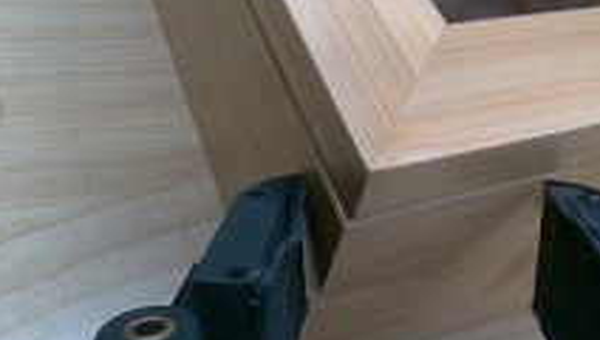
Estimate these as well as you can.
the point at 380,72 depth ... 0.083 meters
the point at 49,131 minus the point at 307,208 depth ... 0.085 meters
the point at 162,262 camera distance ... 0.160 meters
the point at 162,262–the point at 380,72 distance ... 0.097 meters
